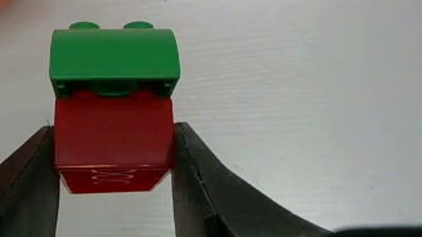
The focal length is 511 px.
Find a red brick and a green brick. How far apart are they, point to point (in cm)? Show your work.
Red brick: at (113, 149), depth ~ 13.2 cm
Green brick: at (113, 59), depth ~ 12.6 cm
Difference in the image plane ~ 2.3 cm
Depth difference = 13.2 - 12.6 = 0.6 cm
Distance = sqrt(difference in the image plane**2 + depth difference**2) = sqrt(2.3**2 + 0.6**2) = 2.4 cm
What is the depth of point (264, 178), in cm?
35.3
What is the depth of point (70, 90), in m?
0.134
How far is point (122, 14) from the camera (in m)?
0.348
